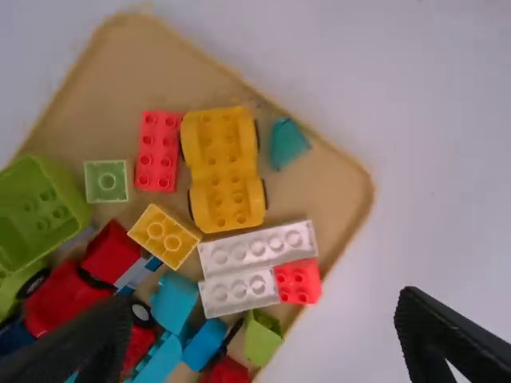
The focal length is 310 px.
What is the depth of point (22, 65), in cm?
26.6
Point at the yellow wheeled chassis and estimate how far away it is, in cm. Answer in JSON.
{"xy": [223, 170], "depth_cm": 25.4}
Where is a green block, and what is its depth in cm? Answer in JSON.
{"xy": [41, 211], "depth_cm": 24.6}
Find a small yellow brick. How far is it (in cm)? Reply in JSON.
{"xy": [165, 236], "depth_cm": 25.3}
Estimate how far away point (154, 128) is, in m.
0.259
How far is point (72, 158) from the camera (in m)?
0.268
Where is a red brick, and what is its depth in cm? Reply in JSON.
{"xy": [158, 151], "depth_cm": 26.0}
